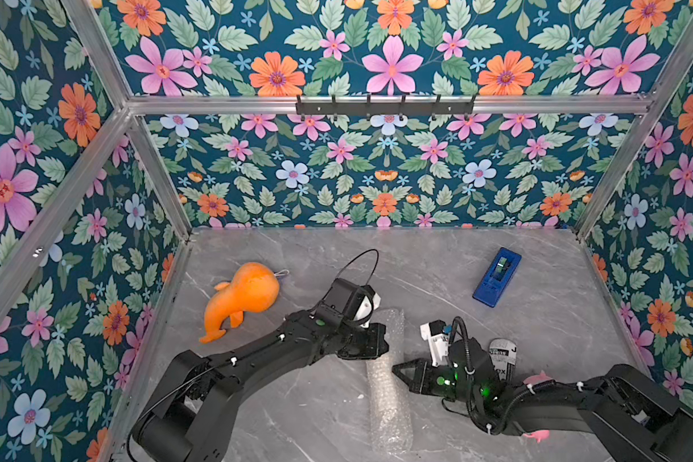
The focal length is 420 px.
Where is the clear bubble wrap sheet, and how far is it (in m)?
(391, 420), 0.814 m
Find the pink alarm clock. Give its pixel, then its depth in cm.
(539, 435), 84.9 cm
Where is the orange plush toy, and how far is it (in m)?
(254, 287), 0.999 m
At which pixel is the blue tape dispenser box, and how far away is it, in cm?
(489, 291), 102.5 cm
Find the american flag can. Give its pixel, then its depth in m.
(503, 351), 0.941 m
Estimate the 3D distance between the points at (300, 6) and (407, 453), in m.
0.90
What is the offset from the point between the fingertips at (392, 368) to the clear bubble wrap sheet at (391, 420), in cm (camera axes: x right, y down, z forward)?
-0.7, 8.6, -6.2
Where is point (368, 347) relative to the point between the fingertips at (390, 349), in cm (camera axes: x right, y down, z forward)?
-4.7, -2.1, -8.9
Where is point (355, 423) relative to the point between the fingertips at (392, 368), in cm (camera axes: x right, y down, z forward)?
-7.8, 11.7, 0.1
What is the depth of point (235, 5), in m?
0.80
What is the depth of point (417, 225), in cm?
125.2
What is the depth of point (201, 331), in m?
1.01
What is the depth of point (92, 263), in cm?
87.7
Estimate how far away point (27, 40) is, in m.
0.70
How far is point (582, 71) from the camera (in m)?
0.91
